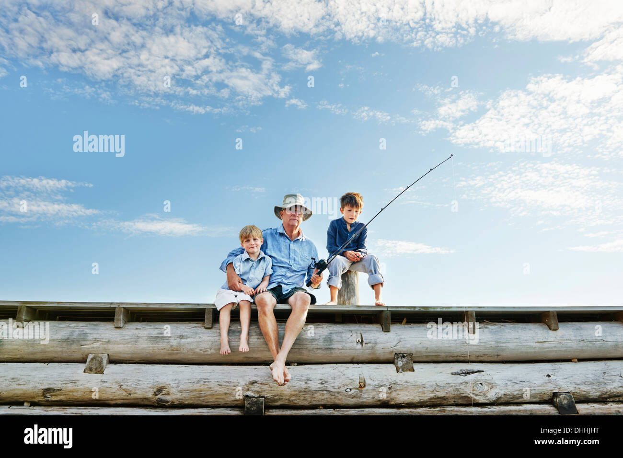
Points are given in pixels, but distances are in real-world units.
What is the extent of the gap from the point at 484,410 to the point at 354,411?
182cm

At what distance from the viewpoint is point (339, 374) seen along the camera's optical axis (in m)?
5.75

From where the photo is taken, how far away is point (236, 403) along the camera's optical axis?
5.57 m

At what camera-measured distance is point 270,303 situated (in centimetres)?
539

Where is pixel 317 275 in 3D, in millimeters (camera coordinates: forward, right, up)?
(6211, 86, -667)

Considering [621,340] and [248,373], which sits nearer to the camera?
[248,373]

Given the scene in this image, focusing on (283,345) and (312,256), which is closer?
(283,345)

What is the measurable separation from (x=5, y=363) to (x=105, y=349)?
4.38ft

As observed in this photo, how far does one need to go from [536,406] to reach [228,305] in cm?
449

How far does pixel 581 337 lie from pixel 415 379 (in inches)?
112

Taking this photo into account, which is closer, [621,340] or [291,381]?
[291,381]

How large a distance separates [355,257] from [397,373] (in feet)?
5.84

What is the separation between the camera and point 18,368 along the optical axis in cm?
569

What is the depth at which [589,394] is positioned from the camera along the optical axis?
6316mm

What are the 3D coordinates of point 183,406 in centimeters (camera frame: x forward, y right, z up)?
(559, -164, -229)

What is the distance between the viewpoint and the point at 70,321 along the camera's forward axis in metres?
5.95

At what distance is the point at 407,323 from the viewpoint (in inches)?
256

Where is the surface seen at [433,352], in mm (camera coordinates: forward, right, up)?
(6160, 1734, -1748)

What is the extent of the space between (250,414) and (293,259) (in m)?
2.05

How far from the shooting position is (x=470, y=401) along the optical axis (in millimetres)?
5945

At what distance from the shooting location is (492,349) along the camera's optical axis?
6355 millimetres
